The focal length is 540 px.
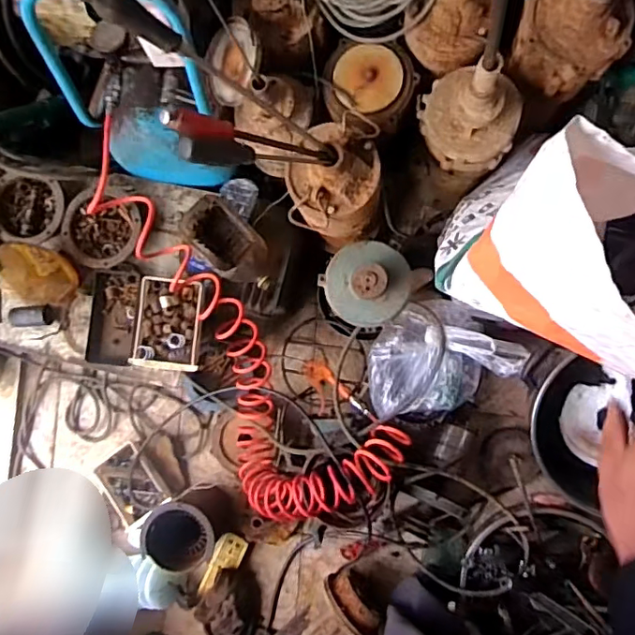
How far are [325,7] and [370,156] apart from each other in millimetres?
263

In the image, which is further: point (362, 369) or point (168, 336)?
point (362, 369)

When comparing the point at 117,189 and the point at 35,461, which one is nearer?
the point at 117,189

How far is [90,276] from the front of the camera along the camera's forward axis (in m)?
1.037

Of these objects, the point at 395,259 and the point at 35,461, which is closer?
the point at 395,259

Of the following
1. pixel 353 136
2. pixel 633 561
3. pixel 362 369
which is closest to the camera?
pixel 633 561

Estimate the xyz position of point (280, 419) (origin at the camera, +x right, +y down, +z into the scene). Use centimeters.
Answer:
(-7.7, 21.1, 112.5)

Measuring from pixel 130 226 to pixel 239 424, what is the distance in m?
0.468

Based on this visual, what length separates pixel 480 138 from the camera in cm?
86.7

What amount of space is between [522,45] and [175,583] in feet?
4.136

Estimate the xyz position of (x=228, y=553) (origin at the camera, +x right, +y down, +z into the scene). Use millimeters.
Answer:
(-199, 524, 1207)

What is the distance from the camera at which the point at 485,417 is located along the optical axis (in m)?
1.193

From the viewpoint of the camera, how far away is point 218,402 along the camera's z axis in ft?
3.932

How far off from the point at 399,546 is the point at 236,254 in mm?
731

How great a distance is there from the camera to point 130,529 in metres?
1.218

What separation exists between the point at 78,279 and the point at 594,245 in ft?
2.957

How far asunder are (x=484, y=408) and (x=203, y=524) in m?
0.642

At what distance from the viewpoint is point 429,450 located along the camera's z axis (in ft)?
3.649

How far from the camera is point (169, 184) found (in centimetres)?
105.9

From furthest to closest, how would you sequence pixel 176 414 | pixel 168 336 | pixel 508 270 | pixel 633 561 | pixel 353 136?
1. pixel 176 414
2. pixel 168 336
3. pixel 353 136
4. pixel 508 270
5. pixel 633 561

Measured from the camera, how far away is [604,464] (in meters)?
0.466

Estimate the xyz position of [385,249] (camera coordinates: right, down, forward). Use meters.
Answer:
(0.112, -0.112, 0.893)

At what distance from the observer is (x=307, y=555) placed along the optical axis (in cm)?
122.3
